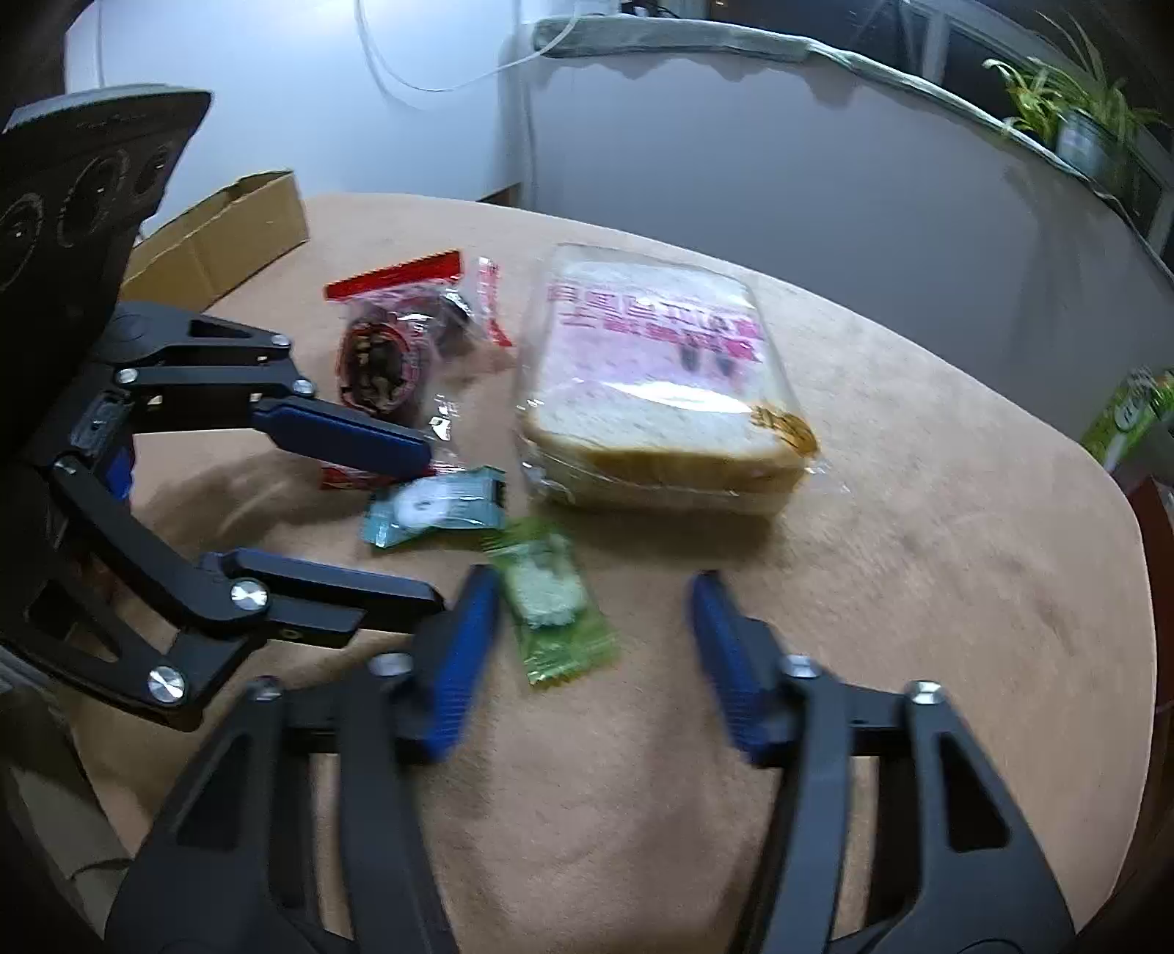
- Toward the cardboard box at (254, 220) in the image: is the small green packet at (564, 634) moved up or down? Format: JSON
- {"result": "up"}
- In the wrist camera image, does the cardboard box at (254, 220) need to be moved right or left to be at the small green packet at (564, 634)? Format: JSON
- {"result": "right"}
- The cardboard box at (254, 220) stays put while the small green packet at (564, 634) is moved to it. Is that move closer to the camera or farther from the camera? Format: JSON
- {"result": "farther"}
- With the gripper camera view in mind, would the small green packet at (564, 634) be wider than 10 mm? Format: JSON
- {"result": true}
